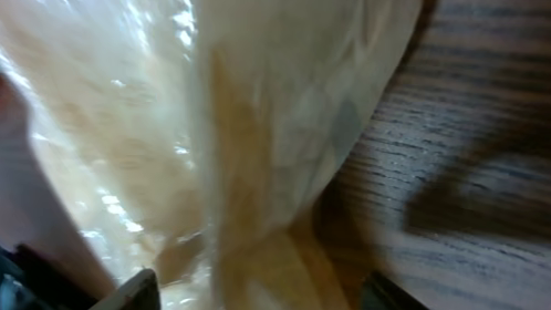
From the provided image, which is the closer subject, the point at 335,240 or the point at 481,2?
the point at 481,2

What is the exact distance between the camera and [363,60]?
0.082 meters

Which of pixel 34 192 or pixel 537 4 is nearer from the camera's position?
pixel 537 4

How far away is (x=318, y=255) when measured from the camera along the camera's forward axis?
0.416ft

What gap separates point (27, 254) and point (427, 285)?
436 millimetres

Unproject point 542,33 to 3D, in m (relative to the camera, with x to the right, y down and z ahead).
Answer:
(0.049, -0.022, 0.068)

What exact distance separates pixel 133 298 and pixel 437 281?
3.36 inches

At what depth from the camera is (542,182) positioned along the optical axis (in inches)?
3.14

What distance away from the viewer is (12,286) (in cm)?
34.2

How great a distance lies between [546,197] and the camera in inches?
3.19

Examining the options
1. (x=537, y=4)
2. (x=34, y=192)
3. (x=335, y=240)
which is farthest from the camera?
(x=34, y=192)

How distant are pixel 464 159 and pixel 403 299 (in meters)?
0.035

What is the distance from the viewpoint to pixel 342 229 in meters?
0.117

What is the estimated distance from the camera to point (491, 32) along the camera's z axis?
71mm

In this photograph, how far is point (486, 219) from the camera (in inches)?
3.56

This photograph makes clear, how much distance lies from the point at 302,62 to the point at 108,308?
0.067 meters

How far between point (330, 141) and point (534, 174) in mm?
46

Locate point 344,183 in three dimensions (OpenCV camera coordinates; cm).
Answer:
(2.0, 0.8, 10.8)

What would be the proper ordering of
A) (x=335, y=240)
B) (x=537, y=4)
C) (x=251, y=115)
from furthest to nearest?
(x=335, y=240), (x=251, y=115), (x=537, y=4)

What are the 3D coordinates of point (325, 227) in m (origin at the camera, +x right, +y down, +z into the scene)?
(0.017, 0.024, 0.121)

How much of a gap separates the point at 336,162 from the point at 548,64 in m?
0.052

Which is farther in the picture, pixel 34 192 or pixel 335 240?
pixel 34 192

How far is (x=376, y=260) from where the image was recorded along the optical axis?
0.116 m
